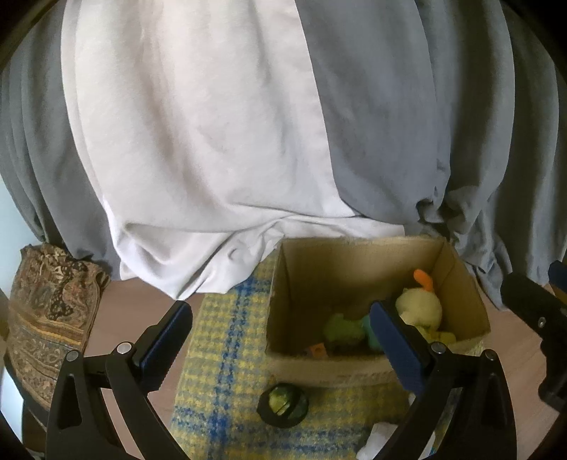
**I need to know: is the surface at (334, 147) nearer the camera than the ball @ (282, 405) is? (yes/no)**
No.

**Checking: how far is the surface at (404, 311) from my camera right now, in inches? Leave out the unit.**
9.4

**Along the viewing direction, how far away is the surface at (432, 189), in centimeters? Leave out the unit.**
31.2

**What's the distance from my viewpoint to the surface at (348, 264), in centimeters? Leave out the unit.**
28.4

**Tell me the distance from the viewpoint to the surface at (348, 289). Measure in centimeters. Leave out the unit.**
31.7

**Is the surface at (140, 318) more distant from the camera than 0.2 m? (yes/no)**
Yes.

